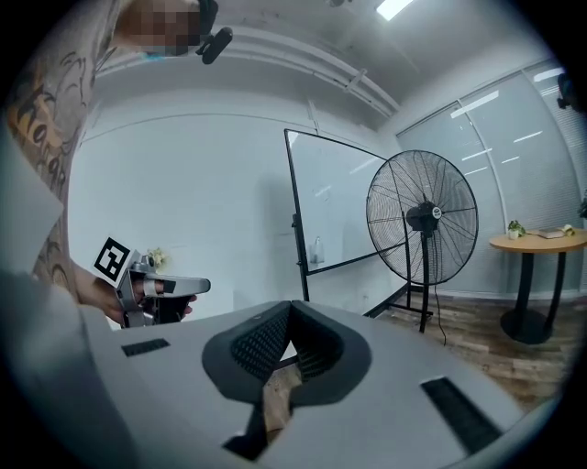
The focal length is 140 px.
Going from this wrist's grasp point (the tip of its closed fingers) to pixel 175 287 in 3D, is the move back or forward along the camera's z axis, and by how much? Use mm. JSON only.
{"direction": "forward", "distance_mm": 52}

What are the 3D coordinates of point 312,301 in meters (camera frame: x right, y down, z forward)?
(0.161, 0.567, 1.033)

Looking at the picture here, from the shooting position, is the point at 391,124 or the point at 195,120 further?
the point at 391,124

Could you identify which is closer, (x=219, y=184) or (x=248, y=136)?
(x=219, y=184)

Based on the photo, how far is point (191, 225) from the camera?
2.572 feet

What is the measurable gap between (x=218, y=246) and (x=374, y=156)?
5.207ft

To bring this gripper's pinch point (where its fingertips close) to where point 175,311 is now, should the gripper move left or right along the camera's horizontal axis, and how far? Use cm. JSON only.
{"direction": "left", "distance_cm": 20.3}

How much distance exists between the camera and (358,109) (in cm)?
187.2

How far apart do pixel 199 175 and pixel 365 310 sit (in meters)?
1.934

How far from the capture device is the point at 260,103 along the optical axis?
1.111 metres

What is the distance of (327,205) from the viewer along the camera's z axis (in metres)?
0.828

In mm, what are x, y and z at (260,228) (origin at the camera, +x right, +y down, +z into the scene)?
(-222, -19, 965)

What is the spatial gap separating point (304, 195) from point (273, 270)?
0.555m

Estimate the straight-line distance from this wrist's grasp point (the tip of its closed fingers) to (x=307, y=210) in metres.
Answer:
0.689

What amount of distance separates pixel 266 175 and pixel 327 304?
1184 millimetres

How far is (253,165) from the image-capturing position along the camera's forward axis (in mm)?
1003

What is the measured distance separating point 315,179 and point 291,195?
1.028 feet

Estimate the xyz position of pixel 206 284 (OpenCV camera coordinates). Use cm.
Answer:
(-14.2, 8.9, 20.1)

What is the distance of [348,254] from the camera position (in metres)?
0.840

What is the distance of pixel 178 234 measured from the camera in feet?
2.443

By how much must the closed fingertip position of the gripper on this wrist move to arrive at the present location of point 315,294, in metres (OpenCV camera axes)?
(0.199, 0.460, 0.947)

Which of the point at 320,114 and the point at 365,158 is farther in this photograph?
the point at 320,114

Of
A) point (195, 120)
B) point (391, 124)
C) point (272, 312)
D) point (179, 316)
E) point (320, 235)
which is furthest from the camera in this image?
point (391, 124)

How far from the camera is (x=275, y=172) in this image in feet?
3.503

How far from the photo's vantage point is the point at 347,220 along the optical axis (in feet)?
2.873

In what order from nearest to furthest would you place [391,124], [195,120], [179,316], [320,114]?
[179,316] < [195,120] < [320,114] < [391,124]

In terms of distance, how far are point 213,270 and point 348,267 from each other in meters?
1.112
